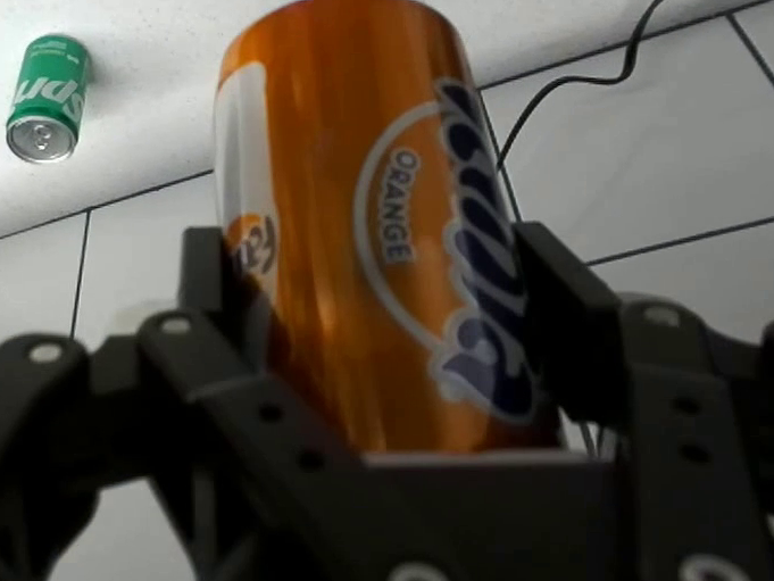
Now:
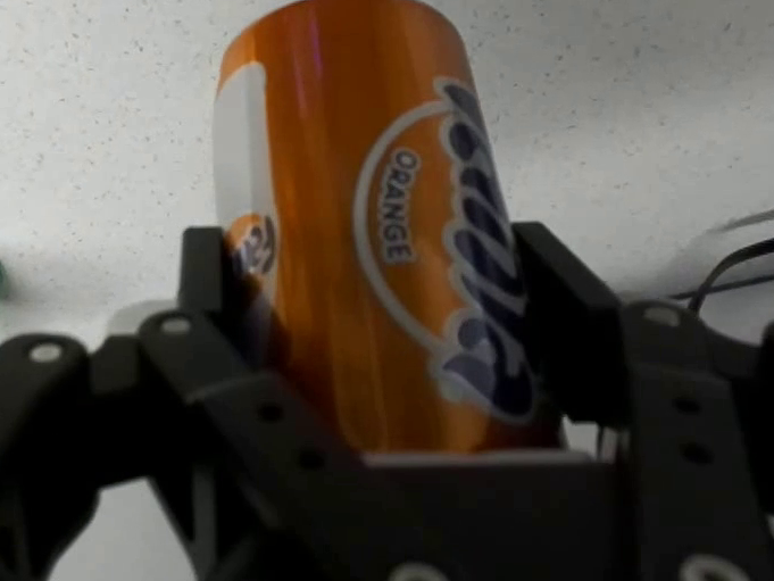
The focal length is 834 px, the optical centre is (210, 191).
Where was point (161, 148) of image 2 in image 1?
out of view
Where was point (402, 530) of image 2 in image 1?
on the gripper
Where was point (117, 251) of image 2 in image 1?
[179, 33]
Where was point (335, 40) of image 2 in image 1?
moved
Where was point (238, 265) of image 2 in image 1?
on the gripper
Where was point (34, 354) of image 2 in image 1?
on the gripper
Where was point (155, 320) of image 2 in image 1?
on the gripper
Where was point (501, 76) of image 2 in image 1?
out of view
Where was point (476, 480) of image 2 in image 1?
on the gripper
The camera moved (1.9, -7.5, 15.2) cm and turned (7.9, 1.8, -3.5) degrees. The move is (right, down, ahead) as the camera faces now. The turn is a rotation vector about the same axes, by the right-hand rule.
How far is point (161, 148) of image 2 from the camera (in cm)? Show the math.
In image 1: out of view, so can't triangulate
Depth by eye ≈ 48.8 cm
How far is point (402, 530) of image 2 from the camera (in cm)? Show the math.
In image 1: it moves with the camera, so can't triangulate
Depth by eye ≈ 7.7 cm
